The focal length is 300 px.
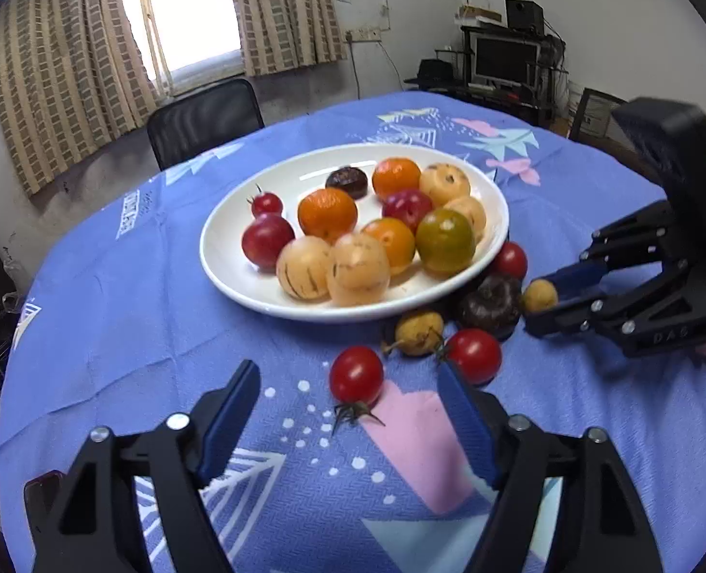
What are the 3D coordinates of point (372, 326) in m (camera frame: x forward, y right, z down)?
(0.182, 0.012, 0.024)

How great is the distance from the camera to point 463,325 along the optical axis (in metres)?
0.16

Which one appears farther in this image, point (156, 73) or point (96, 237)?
point (156, 73)

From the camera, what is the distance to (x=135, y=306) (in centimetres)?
21.3

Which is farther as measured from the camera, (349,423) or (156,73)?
(156,73)

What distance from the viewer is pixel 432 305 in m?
0.18

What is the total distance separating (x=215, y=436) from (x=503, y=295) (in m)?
0.16

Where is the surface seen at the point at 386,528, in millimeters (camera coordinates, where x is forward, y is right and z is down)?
(99, 15, 109)

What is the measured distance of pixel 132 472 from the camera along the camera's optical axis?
0.05 meters

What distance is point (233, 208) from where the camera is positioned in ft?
0.86

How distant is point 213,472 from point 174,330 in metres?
0.17

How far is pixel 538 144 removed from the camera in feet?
1.18

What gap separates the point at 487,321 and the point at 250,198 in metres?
0.24

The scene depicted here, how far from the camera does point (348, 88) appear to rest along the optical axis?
126.7cm

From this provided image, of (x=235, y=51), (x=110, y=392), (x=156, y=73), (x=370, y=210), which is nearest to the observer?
(x=110, y=392)

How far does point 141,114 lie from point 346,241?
47.45 inches

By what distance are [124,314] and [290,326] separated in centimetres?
16.4

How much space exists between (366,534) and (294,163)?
339mm

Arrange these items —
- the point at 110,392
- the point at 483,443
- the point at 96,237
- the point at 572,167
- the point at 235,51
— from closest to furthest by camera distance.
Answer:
the point at 483,443 < the point at 110,392 < the point at 572,167 < the point at 96,237 < the point at 235,51

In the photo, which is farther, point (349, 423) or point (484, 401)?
point (349, 423)

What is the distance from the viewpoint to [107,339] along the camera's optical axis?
185 mm

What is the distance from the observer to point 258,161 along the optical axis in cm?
40.8

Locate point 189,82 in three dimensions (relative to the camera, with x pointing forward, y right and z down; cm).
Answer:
(87.3, -67.6, -85.3)
